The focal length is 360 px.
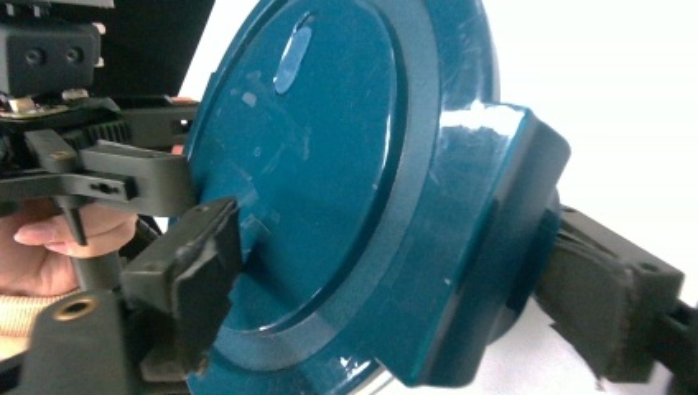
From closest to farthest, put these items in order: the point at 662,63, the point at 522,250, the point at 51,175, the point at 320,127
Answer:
1. the point at 522,250
2. the point at 320,127
3. the point at 662,63
4. the point at 51,175

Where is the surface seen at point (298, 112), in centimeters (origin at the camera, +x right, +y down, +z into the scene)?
(-1.2, -2.1, 8.8)

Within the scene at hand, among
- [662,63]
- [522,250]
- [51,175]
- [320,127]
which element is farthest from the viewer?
[51,175]

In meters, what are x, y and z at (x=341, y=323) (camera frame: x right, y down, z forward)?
(-0.001, 0.026, 0.073)

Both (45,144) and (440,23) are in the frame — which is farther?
(45,144)

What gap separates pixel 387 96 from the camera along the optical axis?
0.07m

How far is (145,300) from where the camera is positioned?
0.06m

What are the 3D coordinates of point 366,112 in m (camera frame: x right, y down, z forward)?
(0.004, -0.017, 0.070)

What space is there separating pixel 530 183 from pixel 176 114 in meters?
0.19

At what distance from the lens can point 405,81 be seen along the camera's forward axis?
2.60 inches

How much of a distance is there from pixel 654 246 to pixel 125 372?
12.2cm

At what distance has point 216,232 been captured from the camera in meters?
0.08

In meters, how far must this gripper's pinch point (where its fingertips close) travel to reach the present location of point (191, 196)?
0.07

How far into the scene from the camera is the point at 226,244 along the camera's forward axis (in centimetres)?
8.1

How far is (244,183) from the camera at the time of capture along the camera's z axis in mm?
114

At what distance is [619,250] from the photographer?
0.202 feet

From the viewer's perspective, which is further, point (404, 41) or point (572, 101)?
point (572, 101)

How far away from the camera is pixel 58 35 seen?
0.18 m

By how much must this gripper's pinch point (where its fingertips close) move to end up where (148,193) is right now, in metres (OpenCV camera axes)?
(-0.080, -0.008, 0.015)

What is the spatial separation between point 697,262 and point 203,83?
15.54 inches

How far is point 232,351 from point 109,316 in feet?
0.15

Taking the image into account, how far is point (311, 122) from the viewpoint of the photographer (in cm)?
8.4

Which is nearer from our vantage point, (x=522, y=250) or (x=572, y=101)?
(x=522, y=250)

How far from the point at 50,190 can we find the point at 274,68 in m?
0.10

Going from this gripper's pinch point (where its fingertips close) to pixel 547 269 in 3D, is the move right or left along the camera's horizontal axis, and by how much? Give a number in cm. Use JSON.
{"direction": "right", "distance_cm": 3.2}

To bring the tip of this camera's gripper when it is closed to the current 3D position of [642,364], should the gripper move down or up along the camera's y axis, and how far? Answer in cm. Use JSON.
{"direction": "down", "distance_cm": 2.1}
